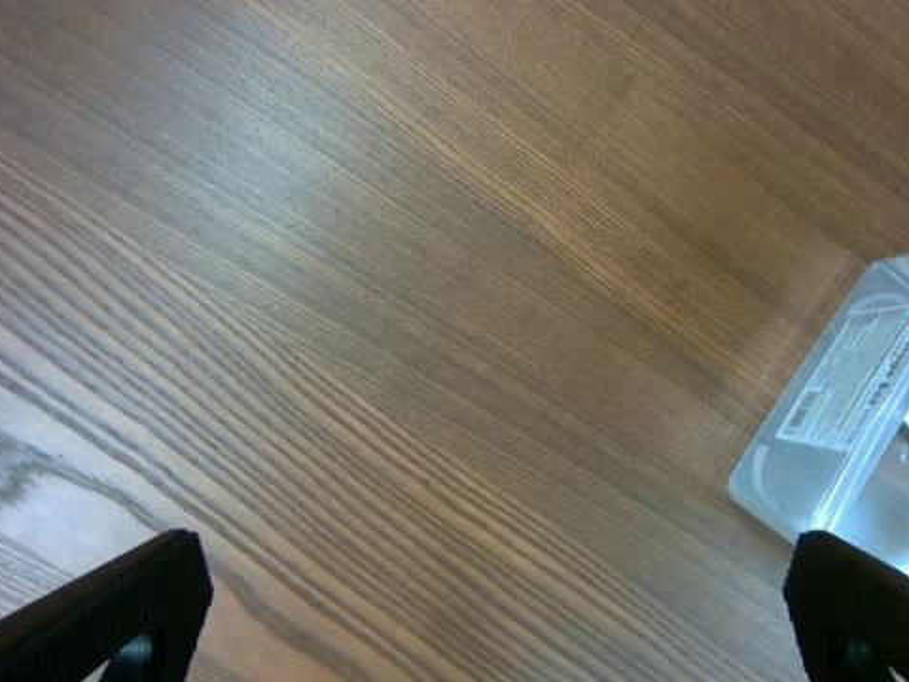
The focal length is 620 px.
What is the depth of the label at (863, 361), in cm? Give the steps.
Actual span: about 7.9 cm
Endpoints: (812, 444), (899, 305)
Apparent span = sqrt((899 - 812)^2 + (444 - 305)^2) = 164 px
Distance from the camera = focal length * actual span / apparent span = 620 * 7.9 / 164 = 29.9 cm
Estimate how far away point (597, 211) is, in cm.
32.7
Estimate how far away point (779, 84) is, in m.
0.339
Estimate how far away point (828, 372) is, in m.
0.307
